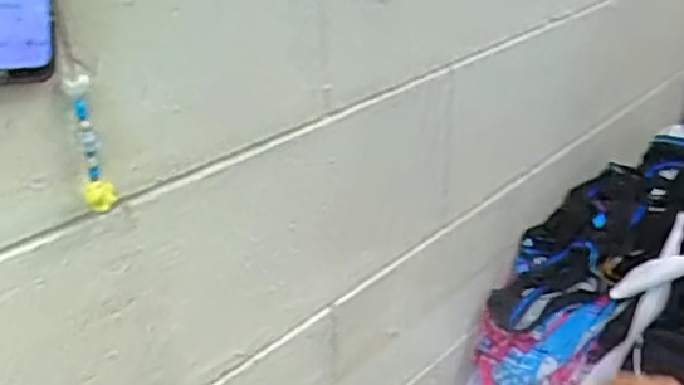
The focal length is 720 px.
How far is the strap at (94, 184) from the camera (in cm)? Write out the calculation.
Edges: (72, 77), (104, 212)
Physical span ≈ 9.2 cm
Span in pixels = √((104 - 72)² + (212 - 77)²) = 139 px
Depth = focal length × physical span / span in pixels = 720 × 9.2 / 139 = 47.7 cm
